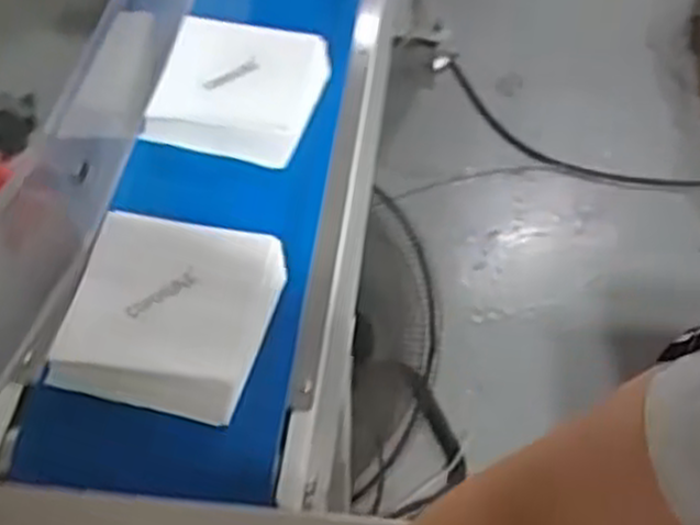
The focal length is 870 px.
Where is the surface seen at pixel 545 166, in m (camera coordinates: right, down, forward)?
(0.426, -0.209, 1.882)

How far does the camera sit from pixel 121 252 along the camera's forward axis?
22.89 inches

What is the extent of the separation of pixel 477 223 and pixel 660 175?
521mm

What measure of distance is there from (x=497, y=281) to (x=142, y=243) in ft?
3.849

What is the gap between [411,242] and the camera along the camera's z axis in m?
1.414

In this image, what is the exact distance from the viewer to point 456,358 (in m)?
1.586

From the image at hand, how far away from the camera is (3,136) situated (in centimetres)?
57.7

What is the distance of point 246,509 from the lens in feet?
1.631

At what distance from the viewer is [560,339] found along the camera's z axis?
1.654 meters

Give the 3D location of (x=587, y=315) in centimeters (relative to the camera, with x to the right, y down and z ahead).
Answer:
(46.2, 10.4, 167.9)

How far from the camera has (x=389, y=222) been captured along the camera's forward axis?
4.480 ft

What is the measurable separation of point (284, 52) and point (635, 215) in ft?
4.059

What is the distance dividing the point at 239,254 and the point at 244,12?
0.597m

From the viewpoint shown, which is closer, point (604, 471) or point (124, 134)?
point (604, 471)

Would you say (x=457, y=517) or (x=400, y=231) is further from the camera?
(x=400, y=231)

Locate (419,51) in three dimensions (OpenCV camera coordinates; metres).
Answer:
(0.162, -0.494, 2.033)

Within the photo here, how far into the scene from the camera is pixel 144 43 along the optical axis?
0.720 m

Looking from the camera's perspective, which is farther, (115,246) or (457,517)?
(115,246)

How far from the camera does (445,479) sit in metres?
1.415

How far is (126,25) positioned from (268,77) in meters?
0.120

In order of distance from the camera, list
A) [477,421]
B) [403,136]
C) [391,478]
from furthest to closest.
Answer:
1. [403,136]
2. [477,421]
3. [391,478]

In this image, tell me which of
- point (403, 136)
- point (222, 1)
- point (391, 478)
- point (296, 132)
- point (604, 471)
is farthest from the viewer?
point (403, 136)

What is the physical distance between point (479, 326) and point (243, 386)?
1.150 metres
